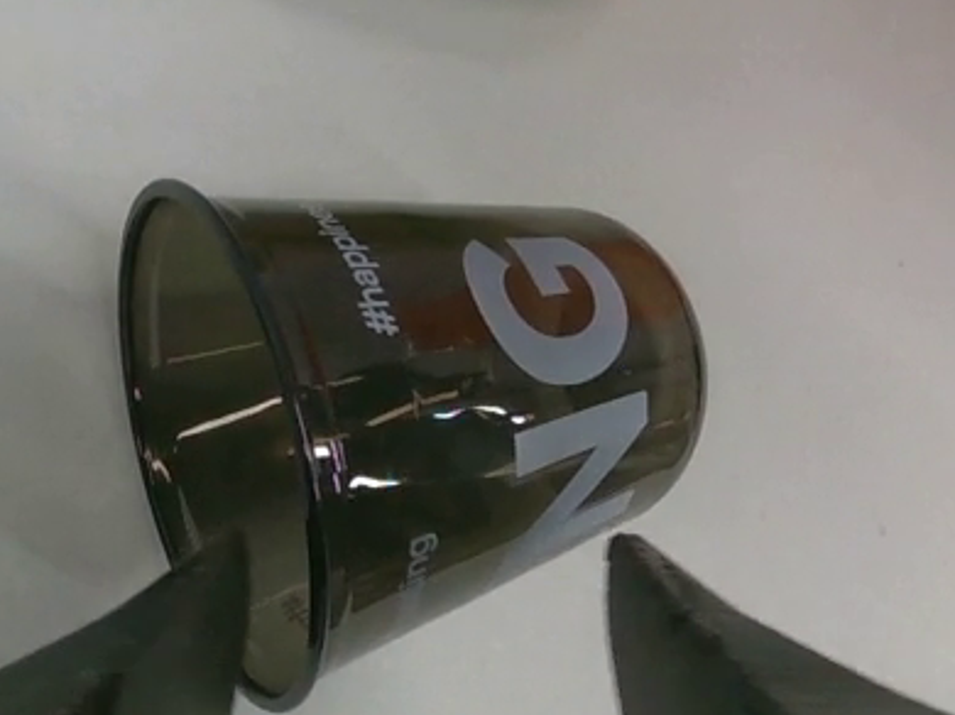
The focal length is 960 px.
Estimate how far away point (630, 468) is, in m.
0.164
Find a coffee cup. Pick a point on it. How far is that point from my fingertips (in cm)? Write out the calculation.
Where the fingertips would meet: at (422, 564), depth: about 14.9 cm
Coffee cup: at (451, 419), depth: about 13.3 cm
Ahead = object depth - fingertip depth = 13.3 - 14.9 = -1.6 cm
Right of the fingertips: about 0.4 cm
Down from the fingertips: about -2.2 cm
Straight-line distance = sqrt(ahead^2 + right^2 + down^2) = sqrt((-1.6)^2 + 0.4^2 + (-2.2)^2) = 2.7 cm
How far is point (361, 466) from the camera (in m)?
0.124
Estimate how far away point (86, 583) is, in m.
0.193
